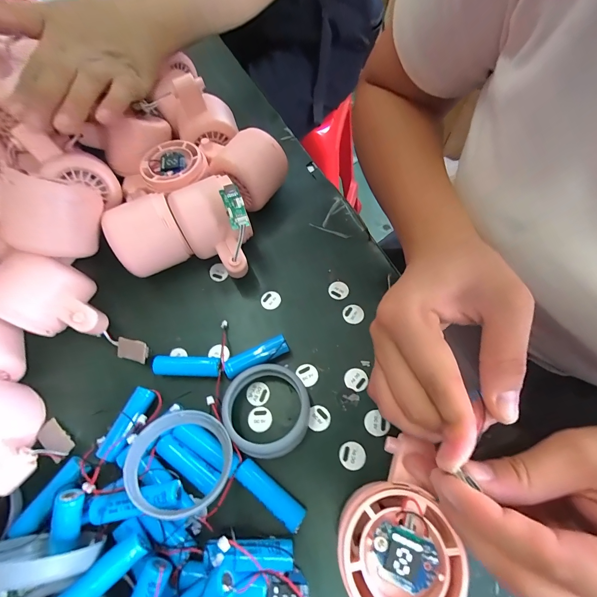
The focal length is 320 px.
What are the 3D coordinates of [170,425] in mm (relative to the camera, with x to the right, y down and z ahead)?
(-82, 82, 206)

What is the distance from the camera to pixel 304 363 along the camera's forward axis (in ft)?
0.786

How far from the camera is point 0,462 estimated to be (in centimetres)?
19.7

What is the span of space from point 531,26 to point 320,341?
217mm

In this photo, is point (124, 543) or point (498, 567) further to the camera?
point (124, 543)

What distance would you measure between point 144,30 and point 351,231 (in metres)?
0.318

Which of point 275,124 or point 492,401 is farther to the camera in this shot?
point 275,124

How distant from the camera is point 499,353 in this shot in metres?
0.143

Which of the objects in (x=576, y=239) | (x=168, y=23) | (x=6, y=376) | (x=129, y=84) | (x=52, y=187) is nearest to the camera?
(x=576, y=239)

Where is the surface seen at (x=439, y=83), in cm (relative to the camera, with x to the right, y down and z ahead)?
(10.3, -15.6, 23.0)

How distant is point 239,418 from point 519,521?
0.167 meters

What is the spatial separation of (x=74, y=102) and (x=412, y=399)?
1.038ft

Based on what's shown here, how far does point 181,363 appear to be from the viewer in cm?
23.9

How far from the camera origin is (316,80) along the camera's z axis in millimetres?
601

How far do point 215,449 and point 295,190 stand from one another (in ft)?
0.797

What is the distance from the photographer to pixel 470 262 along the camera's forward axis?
0.150m

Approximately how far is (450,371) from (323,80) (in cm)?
66.3

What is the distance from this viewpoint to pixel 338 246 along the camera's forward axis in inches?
11.41

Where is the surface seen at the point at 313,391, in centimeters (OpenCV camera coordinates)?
(1.1, 6.8, 23.0)

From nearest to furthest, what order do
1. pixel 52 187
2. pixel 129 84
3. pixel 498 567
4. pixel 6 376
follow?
pixel 498 567, pixel 52 187, pixel 6 376, pixel 129 84

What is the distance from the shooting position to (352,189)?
1.118 meters

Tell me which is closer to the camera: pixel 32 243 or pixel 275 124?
pixel 32 243

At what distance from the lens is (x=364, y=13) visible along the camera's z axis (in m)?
0.657
